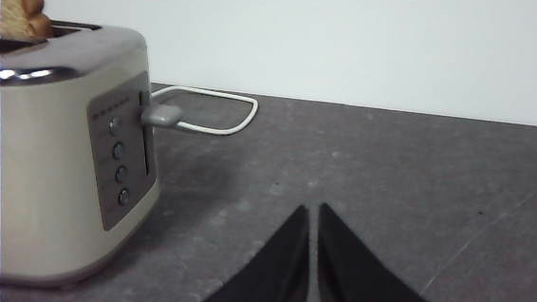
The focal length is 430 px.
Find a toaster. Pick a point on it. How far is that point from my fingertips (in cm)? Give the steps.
Where the fingertips would meet: pixel (314, 217), depth ≈ 12.3 cm
Toaster: pixel (79, 182), depth ≈ 30.5 cm
Forward = object depth − fingertip depth = 30.5 − 12.3 = 18.2 cm
Right of the fingertips ≈ -16.5 cm
Down from the fingertips ≈ 1.9 cm
Distance = √(forward² + right² + down²) = √(18.2² + (-16.5)² + 1.9²) = 24.6 cm
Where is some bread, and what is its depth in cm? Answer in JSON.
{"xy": [24, 21], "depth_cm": 35.3}
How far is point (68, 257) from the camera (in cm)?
31.6
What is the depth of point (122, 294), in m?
0.33
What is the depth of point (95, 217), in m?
0.32
